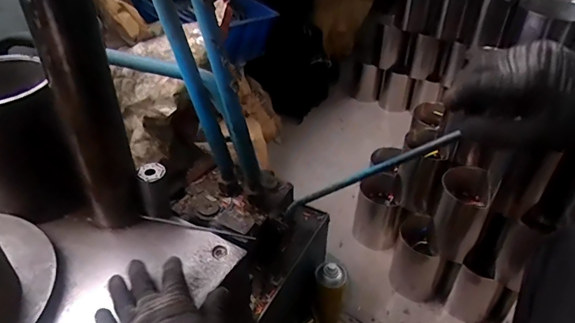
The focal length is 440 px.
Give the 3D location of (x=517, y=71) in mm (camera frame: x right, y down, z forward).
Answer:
(193, -75, 368)

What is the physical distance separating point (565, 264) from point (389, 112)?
4.146ft

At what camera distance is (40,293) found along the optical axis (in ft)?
1.591

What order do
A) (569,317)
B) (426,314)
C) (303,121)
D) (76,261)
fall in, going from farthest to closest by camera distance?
(303,121) > (426,314) > (76,261) > (569,317)

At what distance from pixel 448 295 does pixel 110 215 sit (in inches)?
29.99

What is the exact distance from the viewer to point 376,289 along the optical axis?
1076 mm

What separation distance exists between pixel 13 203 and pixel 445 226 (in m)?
0.741

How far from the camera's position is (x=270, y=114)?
1.489 m

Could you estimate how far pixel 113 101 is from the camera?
510mm

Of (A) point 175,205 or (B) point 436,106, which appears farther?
(B) point 436,106

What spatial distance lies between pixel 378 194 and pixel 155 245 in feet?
2.393

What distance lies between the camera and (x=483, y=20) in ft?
4.548

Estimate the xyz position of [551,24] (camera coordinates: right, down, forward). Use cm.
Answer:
(41.0, -21.3, 68.5)

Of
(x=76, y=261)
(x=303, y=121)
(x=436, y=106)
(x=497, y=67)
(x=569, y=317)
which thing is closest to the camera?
(x=497, y=67)

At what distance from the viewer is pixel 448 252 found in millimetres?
918

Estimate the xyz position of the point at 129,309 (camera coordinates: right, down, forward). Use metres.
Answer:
(-0.160, 0.150, 0.447)

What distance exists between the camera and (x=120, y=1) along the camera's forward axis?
97.2cm

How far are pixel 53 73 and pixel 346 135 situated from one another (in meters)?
1.186

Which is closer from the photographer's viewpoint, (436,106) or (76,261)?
(76,261)

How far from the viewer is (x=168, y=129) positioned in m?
0.787

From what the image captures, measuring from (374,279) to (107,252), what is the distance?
0.708m

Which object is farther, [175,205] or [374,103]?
[374,103]

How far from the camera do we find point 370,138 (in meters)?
1.529
